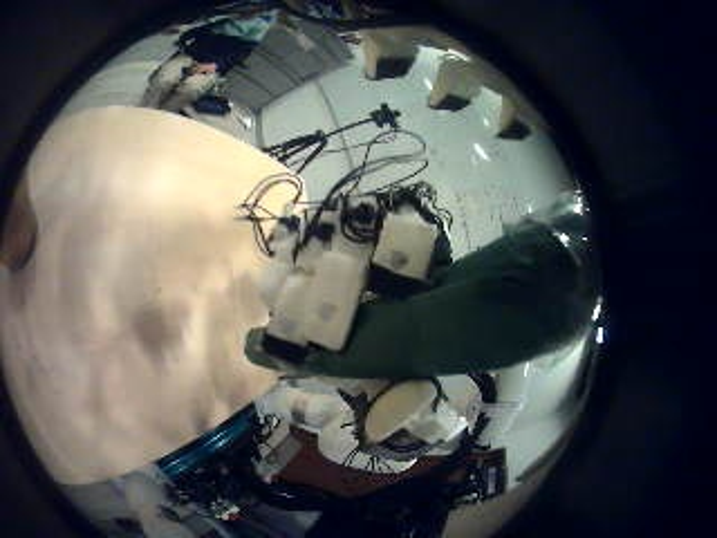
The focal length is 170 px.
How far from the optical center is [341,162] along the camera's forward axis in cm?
101.1

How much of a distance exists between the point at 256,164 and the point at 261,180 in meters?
0.063

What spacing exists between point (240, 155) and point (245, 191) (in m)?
0.134

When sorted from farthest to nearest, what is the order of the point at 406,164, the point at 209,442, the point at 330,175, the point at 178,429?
the point at 330,175
the point at 406,164
the point at 209,442
the point at 178,429

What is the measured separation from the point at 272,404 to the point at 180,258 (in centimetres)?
44.1

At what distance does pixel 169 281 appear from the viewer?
0.257 meters

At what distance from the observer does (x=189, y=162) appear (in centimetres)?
26.9

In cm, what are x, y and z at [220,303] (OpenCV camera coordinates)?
(-16.3, 1.1, 34.7)

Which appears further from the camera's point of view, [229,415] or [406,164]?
[406,164]

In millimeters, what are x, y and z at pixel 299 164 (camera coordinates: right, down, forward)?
(28, -1016, 1053)

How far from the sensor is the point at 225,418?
1.045ft

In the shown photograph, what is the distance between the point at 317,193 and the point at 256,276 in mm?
1095

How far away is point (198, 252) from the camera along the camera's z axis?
1.005ft

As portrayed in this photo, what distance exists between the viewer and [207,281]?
32.3 centimetres

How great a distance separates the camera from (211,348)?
1.049 ft

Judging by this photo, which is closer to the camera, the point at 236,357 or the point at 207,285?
the point at 207,285

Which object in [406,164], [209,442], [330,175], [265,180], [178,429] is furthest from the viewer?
[330,175]

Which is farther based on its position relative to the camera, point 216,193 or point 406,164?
point 406,164

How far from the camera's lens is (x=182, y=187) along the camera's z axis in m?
0.266

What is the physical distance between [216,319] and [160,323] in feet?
0.382

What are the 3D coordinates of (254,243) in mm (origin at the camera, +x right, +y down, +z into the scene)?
(-113, -153, 439)

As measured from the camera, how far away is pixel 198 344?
29.6 cm

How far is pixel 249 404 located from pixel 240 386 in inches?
4.19
